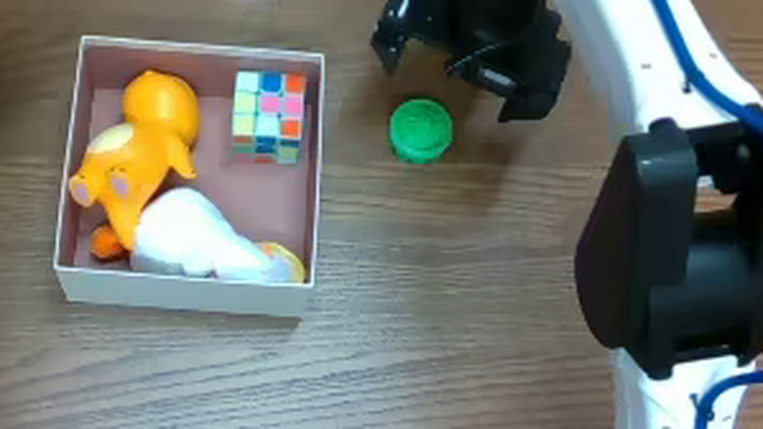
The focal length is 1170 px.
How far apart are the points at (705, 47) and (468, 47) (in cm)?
25.1
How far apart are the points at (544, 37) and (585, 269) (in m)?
0.270
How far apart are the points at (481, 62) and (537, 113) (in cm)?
6.1
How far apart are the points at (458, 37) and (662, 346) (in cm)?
30.8
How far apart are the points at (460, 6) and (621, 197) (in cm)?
27.9
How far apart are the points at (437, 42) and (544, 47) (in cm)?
7.9
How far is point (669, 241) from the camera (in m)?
0.554
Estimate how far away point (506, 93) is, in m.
0.837
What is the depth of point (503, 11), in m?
0.785
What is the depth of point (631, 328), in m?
0.576
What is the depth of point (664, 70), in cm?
57.0
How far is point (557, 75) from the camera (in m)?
0.848
